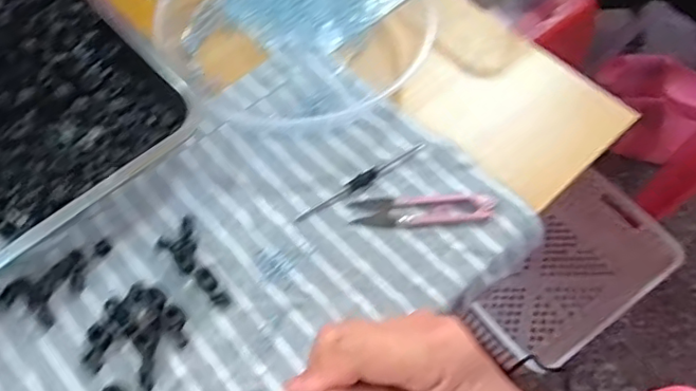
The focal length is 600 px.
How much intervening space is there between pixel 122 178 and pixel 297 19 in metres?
0.22

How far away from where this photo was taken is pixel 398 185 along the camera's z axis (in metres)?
0.47

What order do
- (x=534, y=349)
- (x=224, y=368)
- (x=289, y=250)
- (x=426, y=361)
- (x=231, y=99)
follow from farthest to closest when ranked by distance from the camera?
(x=534, y=349) > (x=231, y=99) > (x=289, y=250) > (x=224, y=368) > (x=426, y=361)

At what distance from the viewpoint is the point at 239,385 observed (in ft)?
1.27

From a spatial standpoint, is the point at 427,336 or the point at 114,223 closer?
the point at 427,336

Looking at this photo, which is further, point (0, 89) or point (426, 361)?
point (0, 89)

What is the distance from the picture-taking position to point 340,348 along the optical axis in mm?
286

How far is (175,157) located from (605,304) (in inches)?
30.96

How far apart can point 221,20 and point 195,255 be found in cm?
22.0

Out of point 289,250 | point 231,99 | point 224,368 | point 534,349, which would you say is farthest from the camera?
point 534,349

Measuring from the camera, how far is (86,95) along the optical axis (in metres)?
0.45

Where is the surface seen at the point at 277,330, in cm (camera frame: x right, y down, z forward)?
(-4.9, 8.9, 40.6)

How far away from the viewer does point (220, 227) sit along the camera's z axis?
1.417 feet

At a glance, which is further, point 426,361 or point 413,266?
point 413,266

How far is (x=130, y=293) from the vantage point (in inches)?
15.80

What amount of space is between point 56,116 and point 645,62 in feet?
3.59

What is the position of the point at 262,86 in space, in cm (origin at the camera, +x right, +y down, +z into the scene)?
(-7.3, -9.2, 49.3)

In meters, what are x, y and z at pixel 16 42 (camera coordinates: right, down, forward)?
(-0.262, -0.120, 0.432)

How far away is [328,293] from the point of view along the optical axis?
421 millimetres

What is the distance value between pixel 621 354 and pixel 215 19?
797 millimetres

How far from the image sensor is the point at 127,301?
0.40m

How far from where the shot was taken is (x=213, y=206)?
0.44 m
